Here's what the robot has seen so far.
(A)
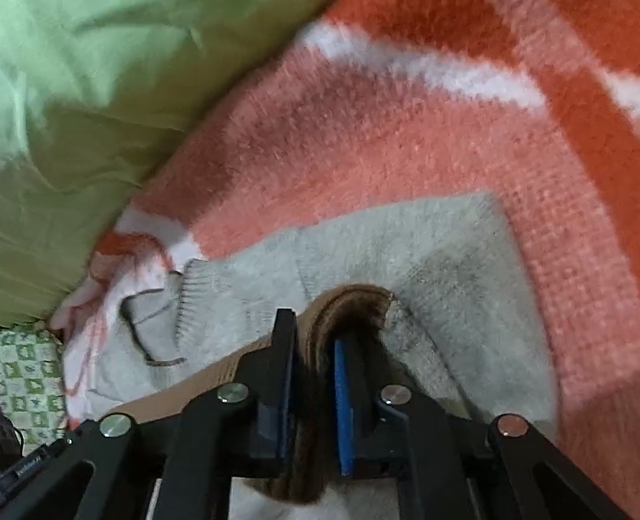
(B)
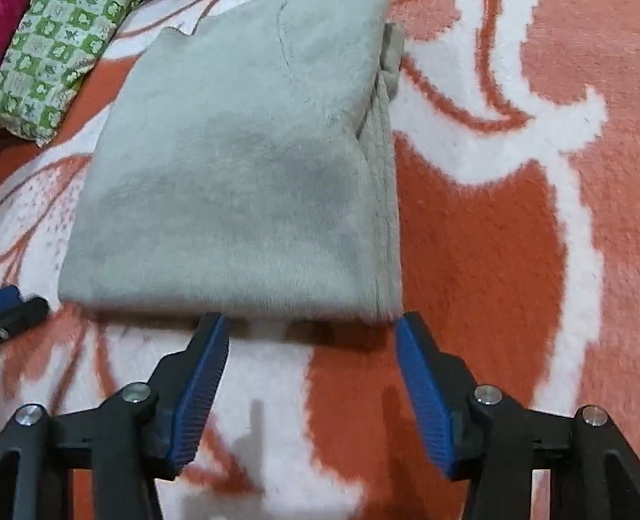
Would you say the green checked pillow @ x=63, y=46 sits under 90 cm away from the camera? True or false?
true
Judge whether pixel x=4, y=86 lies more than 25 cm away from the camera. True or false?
true
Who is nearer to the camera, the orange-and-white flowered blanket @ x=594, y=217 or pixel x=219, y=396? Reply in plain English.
The orange-and-white flowered blanket @ x=594, y=217 is closer to the camera.
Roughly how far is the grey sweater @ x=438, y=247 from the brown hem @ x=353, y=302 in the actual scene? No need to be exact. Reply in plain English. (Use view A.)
They're about 4 cm apart.
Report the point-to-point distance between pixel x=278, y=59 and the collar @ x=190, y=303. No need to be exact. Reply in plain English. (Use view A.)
16 cm
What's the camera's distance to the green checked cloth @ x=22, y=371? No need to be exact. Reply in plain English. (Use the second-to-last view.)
Roughly 56 cm.
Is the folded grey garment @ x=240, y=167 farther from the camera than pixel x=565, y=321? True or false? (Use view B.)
true
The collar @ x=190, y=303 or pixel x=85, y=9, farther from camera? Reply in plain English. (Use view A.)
The collar @ x=190, y=303 is farther.
